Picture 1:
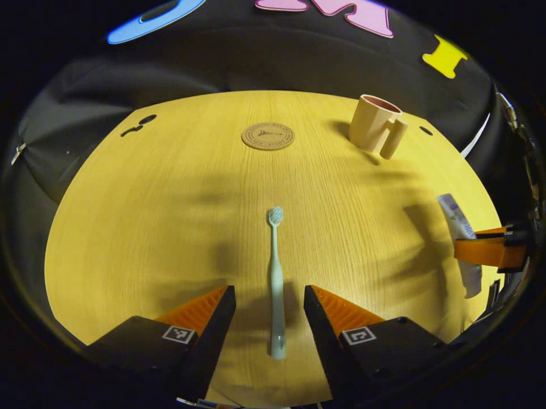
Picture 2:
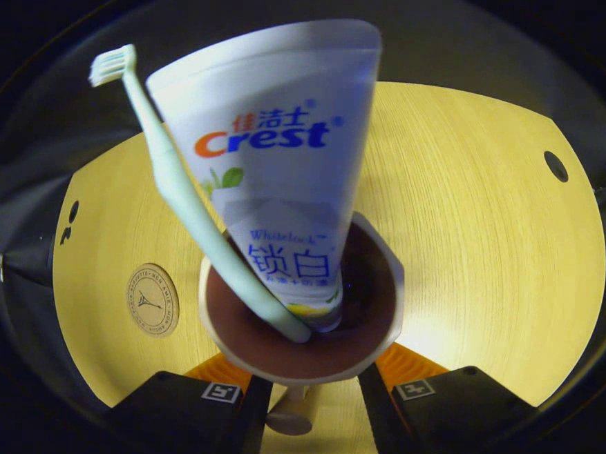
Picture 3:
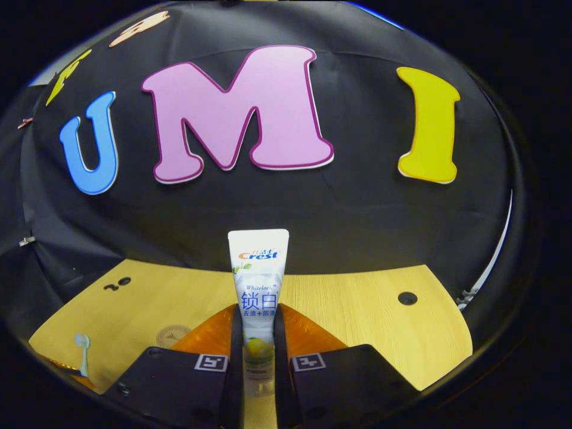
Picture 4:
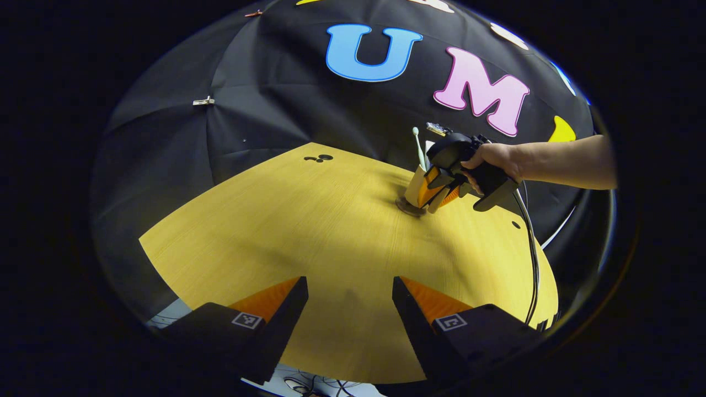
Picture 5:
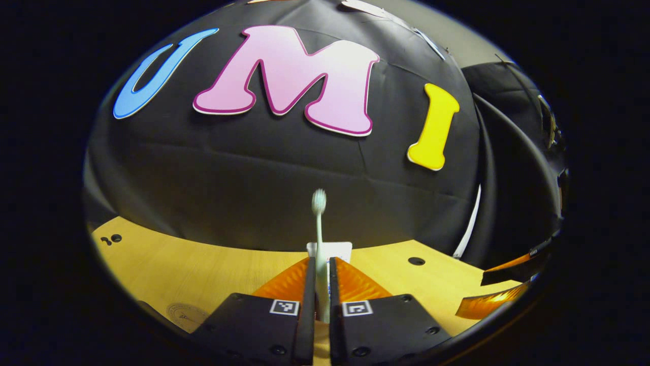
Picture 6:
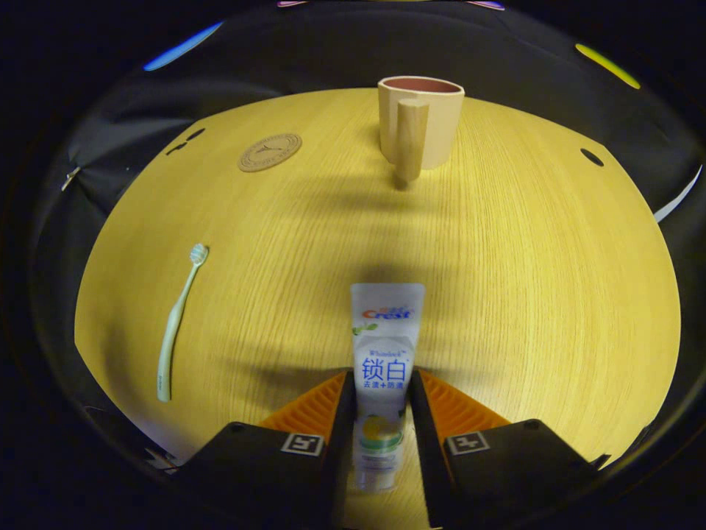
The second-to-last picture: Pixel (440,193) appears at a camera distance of 45.6 cm.
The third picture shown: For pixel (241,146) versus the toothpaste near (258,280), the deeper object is pixel (241,146).
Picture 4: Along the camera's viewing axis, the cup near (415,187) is 41.4 cm out.
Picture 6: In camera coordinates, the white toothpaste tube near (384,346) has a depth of 11.7 cm.
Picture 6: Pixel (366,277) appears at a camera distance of 16.9 cm.
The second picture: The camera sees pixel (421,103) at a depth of 19.2 cm.
